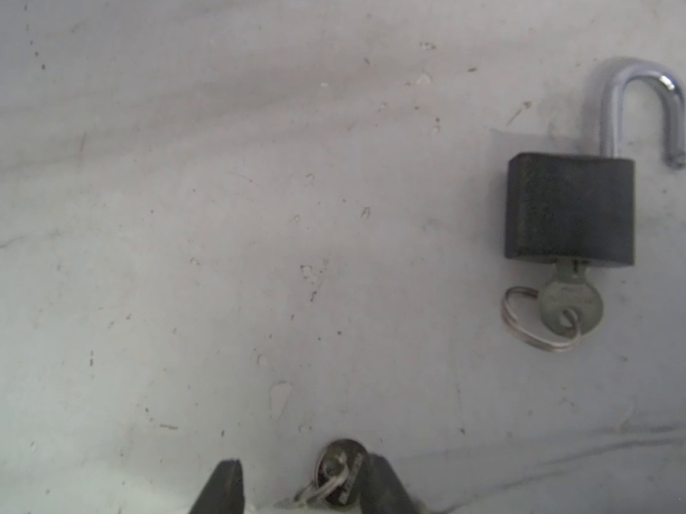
Q1. Say the depth of the lock seen at [570, 213]. Answer in centimeters.
A1. Approx. 12 cm

Q2. Tell me the distance from the viewpoint to the spare key seen at [336, 463]. Answer in centimeters.
A2. Approx. 12 cm

Q3. Does the gap between the lens and the table seen at [51, 99] exceed 5.4 cm?
A3. Yes

Q4. Any idea how far the lock seen at [570, 213] is from the table seen at [51, 99] (centimeters)?
A4. Approx. 18 cm

Q5. Depth reading at point [95, 262] (centimeters)?
A5. Approx. 13 cm

